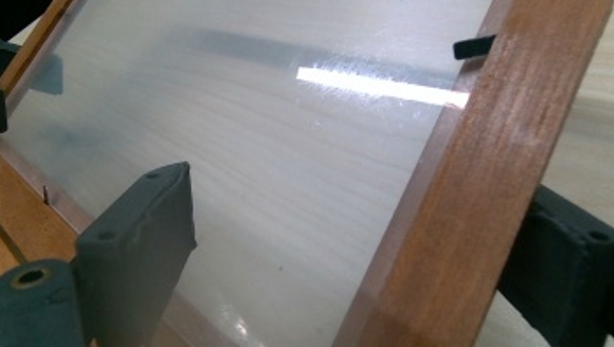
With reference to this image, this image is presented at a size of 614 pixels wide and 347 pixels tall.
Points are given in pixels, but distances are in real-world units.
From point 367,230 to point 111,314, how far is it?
0.336 feet

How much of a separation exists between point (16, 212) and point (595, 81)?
0.238 metres

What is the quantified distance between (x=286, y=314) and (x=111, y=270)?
0.302ft

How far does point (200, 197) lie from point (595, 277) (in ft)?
0.534

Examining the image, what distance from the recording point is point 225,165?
0.649 feet

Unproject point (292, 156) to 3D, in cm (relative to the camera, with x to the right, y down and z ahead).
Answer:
(-0.7, -0.8, 18.8)

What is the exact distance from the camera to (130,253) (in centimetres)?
6.4

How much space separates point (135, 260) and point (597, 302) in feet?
0.252

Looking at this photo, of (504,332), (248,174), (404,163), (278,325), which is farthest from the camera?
(248,174)

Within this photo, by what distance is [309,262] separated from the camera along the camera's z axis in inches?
6.01

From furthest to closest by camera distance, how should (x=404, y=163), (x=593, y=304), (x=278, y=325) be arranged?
(x=404, y=163) > (x=278, y=325) > (x=593, y=304)

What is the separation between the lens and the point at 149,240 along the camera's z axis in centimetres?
7.1

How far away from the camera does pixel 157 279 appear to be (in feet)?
0.242

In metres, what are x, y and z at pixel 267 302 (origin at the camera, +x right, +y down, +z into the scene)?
(-0.015, 0.050, 0.148)

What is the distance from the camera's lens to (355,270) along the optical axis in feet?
0.455

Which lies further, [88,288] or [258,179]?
[258,179]

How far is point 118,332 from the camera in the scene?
0.066 m

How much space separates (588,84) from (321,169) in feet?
0.388

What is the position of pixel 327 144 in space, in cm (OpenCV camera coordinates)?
(1.0, -1.4, 18.5)

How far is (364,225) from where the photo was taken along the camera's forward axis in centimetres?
15.2

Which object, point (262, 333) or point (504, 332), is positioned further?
point (262, 333)

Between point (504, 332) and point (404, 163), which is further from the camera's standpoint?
point (404, 163)

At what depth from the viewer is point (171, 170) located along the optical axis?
0.287ft
